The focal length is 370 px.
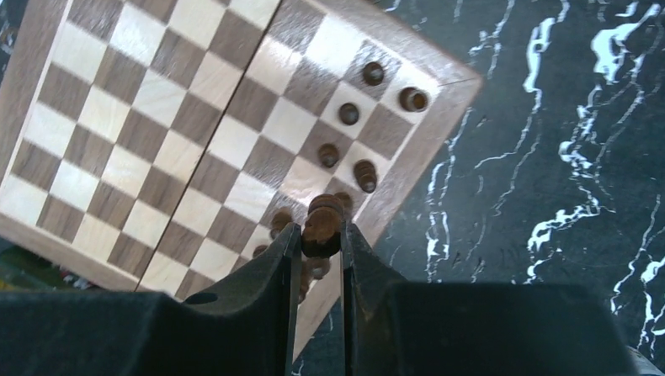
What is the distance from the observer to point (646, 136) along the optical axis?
0.277 m

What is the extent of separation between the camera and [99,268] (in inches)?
11.46

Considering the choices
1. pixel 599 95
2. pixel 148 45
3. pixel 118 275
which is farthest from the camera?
pixel 118 275

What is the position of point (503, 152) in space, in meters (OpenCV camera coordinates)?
(0.135, -0.028, 0.283)

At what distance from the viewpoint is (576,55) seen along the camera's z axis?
0.862 feet

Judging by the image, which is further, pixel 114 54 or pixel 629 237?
pixel 629 237

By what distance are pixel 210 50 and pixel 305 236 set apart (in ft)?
0.542

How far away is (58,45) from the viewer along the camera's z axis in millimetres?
248

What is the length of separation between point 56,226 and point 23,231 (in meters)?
0.028

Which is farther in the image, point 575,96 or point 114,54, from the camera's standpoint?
point 575,96

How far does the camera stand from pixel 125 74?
25.1 cm

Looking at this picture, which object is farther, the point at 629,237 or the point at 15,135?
the point at 629,237

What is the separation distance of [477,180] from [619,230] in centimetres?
13.1

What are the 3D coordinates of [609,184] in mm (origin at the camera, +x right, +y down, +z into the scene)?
(224, -3, 288)

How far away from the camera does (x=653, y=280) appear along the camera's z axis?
0.309 meters

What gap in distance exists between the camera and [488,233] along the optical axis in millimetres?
302

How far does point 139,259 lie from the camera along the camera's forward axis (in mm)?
288

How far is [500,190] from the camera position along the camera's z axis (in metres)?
0.292

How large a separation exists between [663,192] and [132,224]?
42.3 centimetres

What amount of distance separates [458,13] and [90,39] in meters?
0.254

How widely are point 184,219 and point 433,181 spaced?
0.642 ft

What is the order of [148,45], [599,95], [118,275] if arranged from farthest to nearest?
[118,275] > [599,95] > [148,45]

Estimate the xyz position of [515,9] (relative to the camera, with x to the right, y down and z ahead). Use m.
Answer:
(0.131, -0.128, 0.256)
